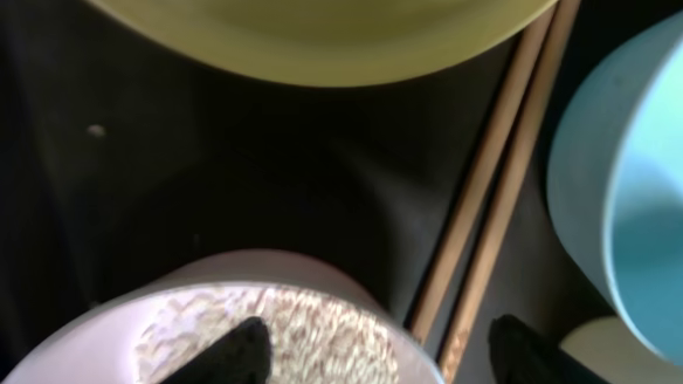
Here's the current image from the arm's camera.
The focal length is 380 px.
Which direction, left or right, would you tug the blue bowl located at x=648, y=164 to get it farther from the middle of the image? right
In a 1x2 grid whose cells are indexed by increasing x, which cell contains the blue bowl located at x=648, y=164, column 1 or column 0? column 1
